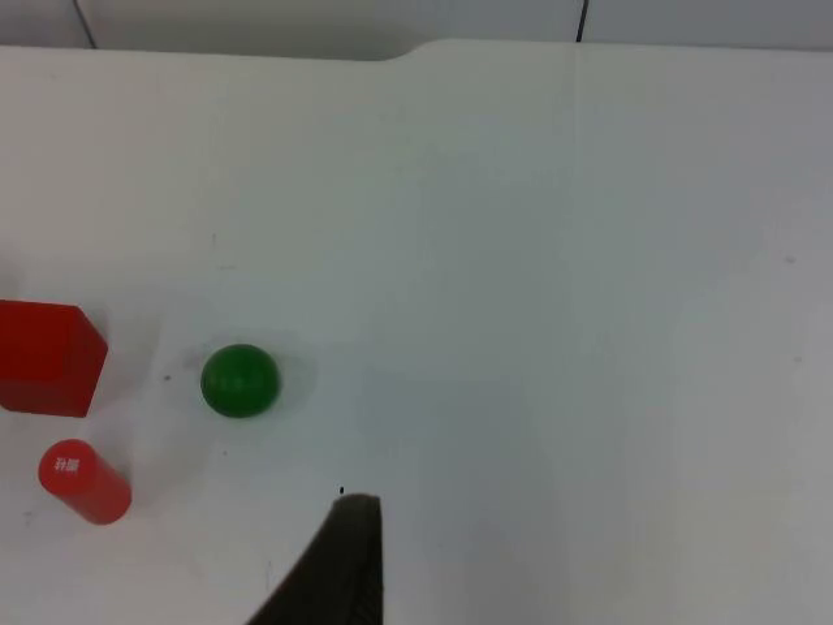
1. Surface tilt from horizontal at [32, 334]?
~2°.
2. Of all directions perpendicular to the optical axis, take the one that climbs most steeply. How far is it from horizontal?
~31°.
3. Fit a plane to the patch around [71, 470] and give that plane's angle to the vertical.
~87°.
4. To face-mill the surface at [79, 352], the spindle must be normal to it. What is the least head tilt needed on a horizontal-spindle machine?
~0°.
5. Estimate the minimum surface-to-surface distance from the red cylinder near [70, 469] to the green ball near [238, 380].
~6cm.
